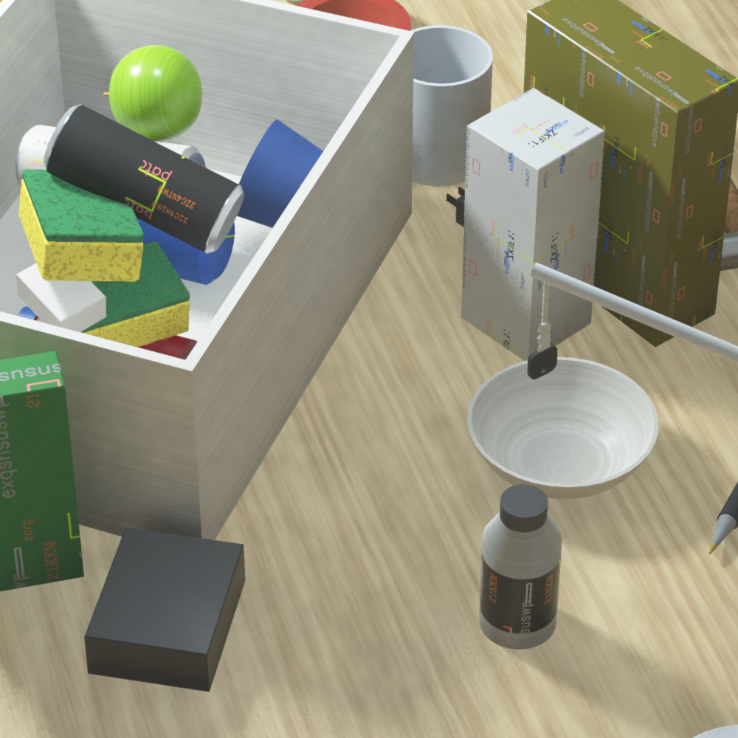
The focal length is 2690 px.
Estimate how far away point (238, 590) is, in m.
1.775
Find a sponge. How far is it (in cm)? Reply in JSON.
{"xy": [78, 232], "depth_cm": 181.3}
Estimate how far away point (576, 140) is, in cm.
186.3
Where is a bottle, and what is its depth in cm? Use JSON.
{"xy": [520, 570], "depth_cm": 170.0}
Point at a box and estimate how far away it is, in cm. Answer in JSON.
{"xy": [645, 150], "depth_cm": 187.7}
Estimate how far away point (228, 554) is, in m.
1.763
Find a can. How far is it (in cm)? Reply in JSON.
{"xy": [144, 178], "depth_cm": 185.0}
